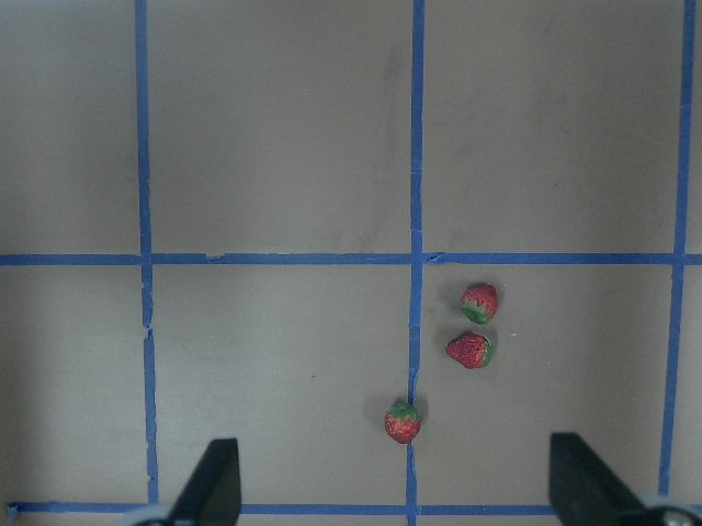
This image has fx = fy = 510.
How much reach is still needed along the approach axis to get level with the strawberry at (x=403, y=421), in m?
0.273 metres

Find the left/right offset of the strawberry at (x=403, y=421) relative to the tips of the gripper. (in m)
right 0.029 metres

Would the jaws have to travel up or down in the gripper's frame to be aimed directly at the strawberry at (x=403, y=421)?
down

